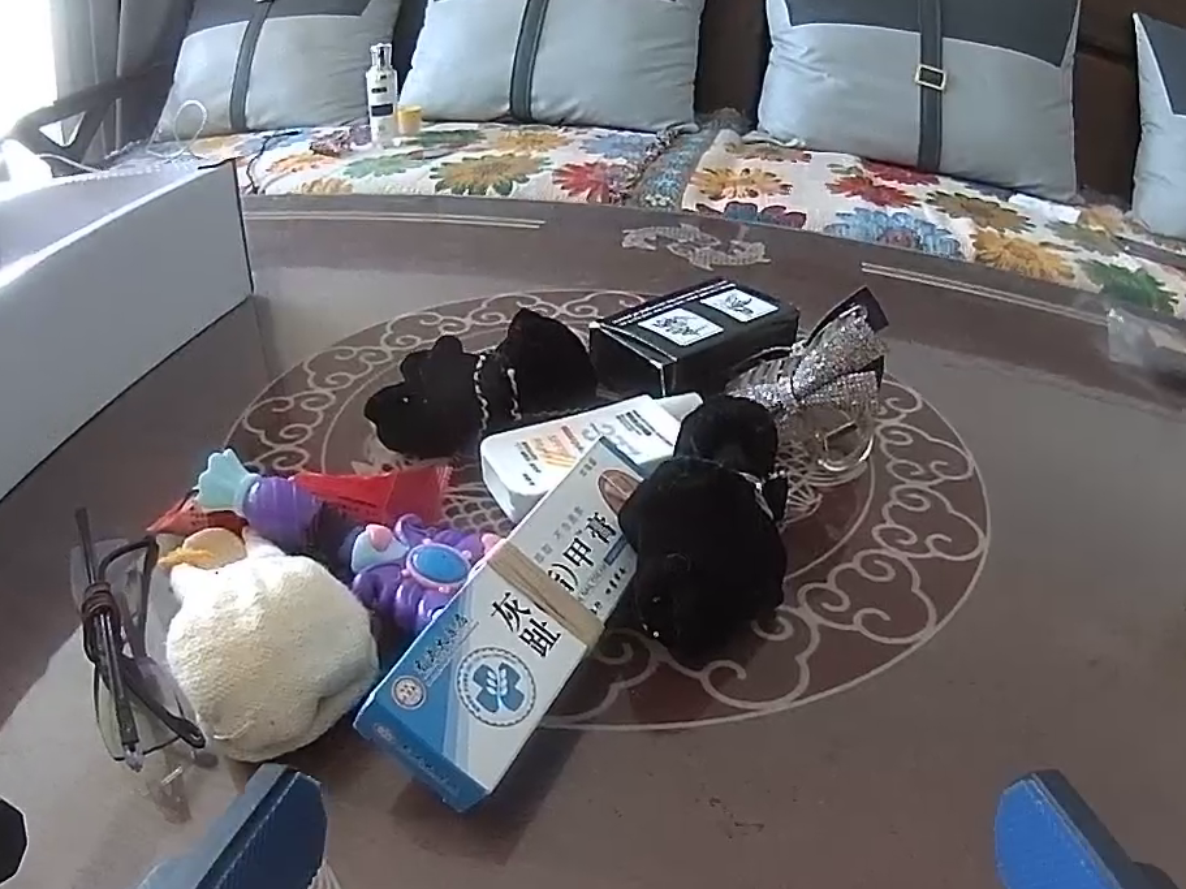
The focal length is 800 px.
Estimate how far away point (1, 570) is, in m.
0.275
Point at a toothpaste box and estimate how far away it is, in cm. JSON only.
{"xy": [470, 691], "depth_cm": 21.2}
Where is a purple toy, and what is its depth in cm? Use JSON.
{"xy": [413, 568], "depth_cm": 26.1}
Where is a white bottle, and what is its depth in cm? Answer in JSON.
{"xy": [521, 462], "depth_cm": 32.0}
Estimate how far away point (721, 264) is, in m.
0.555
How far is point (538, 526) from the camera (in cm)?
25.5
